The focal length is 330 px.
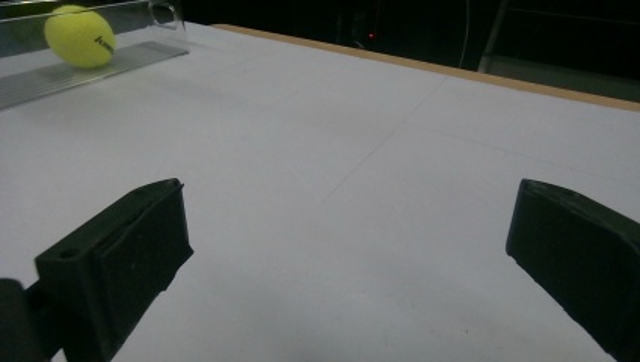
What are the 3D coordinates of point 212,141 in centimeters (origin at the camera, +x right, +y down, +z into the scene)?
(-8.8, -3.3, 27.0)

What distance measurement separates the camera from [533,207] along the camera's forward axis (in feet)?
0.27

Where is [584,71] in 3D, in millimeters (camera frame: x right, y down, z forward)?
(1044, -430, 1281)

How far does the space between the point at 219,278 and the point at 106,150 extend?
0.543ft

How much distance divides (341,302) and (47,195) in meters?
0.20

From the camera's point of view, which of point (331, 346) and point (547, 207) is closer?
point (547, 207)

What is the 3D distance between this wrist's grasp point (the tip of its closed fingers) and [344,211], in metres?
0.10

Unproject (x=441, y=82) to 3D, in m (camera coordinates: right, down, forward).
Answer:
(0.146, -0.118, 0.390)

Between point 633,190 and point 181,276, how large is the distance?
30.5 centimetres

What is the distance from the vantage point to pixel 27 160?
243 millimetres

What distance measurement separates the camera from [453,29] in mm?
1483

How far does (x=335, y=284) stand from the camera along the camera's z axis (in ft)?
0.54

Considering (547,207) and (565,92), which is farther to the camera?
(565,92)

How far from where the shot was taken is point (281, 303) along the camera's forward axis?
0.15 meters

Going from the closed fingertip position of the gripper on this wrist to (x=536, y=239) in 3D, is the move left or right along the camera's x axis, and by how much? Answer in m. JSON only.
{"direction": "right", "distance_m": 0.046}

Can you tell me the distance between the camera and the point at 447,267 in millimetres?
174

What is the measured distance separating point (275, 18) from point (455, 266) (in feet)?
4.80

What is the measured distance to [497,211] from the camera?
0.21 meters

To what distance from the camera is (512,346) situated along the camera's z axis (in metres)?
0.14

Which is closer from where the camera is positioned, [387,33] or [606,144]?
[606,144]

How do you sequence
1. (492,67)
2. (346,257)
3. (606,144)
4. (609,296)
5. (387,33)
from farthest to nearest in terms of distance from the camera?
1. (387,33)
2. (492,67)
3. (606,144)
4. (346,257)
5. (609,296)

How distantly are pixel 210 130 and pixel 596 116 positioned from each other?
376mm

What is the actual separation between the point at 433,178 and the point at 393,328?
0.403ft

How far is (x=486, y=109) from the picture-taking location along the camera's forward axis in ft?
1.09

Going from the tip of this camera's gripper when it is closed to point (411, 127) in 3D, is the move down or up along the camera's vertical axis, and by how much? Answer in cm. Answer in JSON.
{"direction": "up", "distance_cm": 5.5}

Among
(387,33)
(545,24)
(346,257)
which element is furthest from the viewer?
(387,33)

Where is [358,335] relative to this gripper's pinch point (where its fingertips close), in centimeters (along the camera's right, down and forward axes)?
(0.8, 6.1, 3.1)
